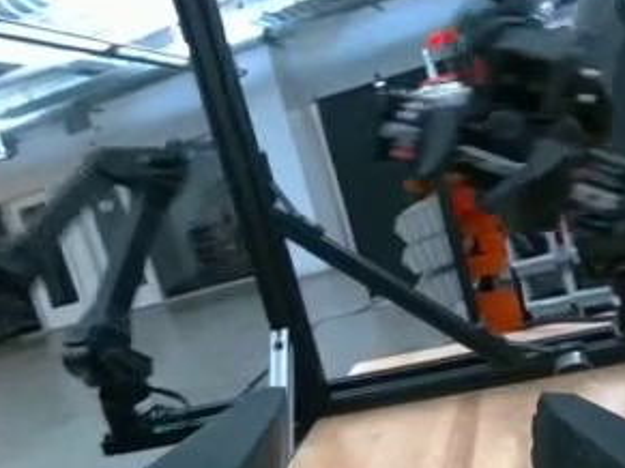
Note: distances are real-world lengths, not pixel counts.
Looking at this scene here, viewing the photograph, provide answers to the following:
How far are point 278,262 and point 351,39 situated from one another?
15.127ft

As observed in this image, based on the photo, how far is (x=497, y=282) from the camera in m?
2.60

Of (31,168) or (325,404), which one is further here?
(31,168)

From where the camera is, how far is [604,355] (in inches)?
25.44

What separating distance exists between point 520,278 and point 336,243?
1.84 meters

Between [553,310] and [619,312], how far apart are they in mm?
1747

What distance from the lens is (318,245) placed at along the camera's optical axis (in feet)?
2.35

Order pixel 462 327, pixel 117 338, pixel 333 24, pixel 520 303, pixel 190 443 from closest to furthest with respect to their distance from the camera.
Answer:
pixel 190 443 < pixel 462 327 < pixel 117 338 < pixel 520 303 < pixel 333 24

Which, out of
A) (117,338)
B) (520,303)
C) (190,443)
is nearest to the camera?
(190,443)

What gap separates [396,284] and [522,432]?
0.669 ft

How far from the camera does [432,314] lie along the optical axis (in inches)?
27.46

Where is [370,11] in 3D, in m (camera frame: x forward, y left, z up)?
(5.085, -0.424, 1.577)

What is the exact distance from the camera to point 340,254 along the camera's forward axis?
713 mm

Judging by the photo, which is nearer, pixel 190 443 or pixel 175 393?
pixel 190 443

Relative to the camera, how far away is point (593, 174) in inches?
18.15

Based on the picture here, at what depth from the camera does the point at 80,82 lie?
17.139ft

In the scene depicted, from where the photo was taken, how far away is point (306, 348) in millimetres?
742

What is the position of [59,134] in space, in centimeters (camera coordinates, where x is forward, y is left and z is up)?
(521.9, 185.2, 71.9)

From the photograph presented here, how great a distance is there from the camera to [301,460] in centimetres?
63.6

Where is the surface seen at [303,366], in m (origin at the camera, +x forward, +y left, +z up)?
(0.739, 0.008, -0.144)

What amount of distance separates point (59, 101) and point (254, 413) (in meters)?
5.54

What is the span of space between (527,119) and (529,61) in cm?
3.9

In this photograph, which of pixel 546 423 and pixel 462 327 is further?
pixel 462 327
